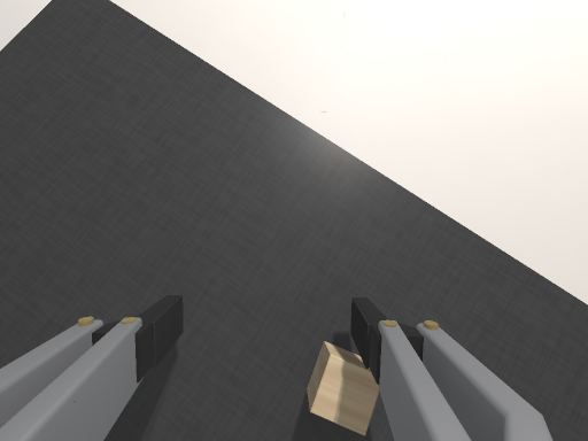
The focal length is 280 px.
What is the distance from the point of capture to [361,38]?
181mm

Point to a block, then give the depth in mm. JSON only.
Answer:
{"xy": [342, 388], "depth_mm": 121}

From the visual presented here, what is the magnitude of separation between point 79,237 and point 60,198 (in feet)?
0.087

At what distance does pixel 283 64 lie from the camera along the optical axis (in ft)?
0.581

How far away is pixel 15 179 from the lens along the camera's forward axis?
161 mm

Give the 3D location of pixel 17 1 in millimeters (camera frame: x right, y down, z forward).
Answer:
(-181, -143, 183)

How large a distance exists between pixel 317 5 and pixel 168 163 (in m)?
0.143

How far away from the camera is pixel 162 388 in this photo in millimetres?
142

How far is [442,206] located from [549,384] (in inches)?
4.16

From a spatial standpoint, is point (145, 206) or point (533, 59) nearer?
point (145, 206)

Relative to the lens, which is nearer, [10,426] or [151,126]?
[10,426]

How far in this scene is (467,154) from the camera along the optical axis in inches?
6.61

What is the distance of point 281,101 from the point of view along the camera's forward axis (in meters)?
0.173

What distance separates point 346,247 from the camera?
157 millimetres

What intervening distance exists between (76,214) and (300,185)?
0.128 m

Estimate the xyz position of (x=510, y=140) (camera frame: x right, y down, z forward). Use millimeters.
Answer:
(131, -48, 170)

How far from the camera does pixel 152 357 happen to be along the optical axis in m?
0.106
